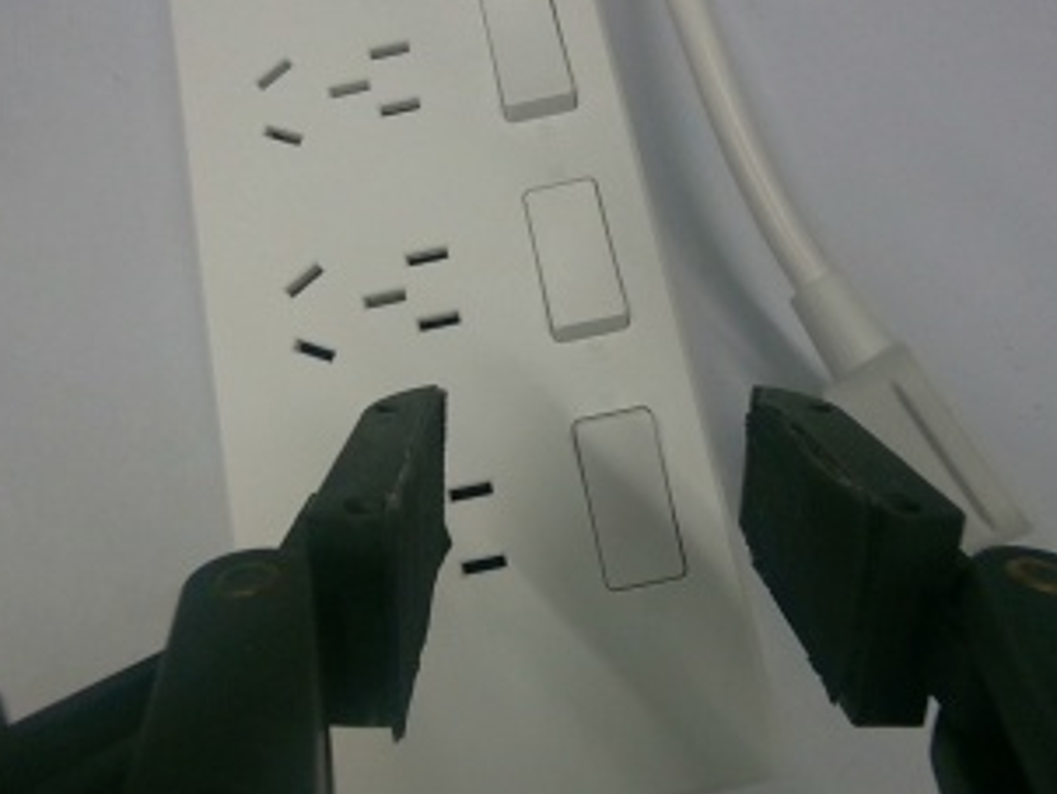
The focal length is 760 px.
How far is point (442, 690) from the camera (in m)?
0.126
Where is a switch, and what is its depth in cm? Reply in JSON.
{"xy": [628, 498], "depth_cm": 12.9}
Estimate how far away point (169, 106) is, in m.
0.177
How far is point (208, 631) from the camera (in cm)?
6.2
